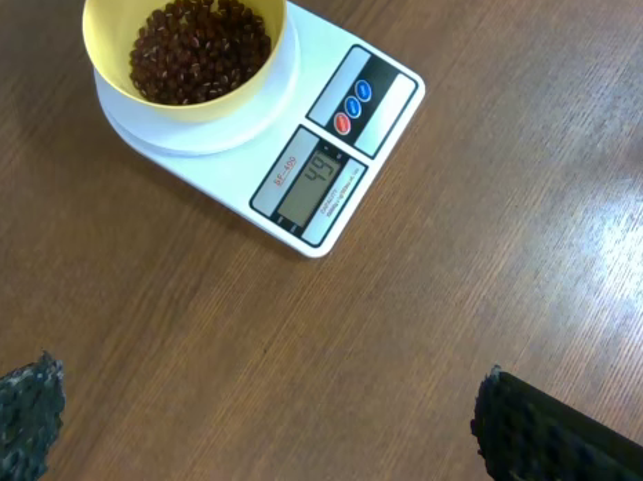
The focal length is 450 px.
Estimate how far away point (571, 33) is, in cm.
33.8
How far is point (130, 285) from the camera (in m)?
0.313
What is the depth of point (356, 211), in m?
0.317
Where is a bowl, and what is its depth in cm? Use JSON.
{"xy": [120, 4], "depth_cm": 28.2}
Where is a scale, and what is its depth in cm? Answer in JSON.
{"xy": [286, 159], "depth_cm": 30.4}
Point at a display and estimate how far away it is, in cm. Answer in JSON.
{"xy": [320, 172], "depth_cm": 30.4}
